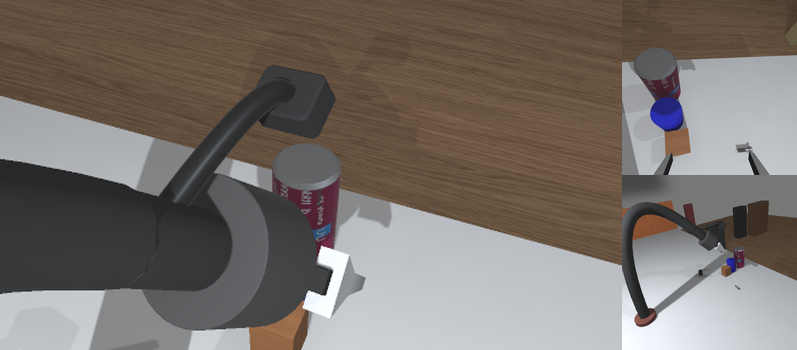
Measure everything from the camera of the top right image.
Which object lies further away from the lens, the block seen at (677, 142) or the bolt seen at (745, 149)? the bolt
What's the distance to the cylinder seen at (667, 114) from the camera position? 0.199 metres
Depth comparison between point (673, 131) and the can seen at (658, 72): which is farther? point (673, 131)
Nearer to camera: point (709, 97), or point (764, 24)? point (709, 97)
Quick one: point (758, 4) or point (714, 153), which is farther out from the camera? point (758, 4)
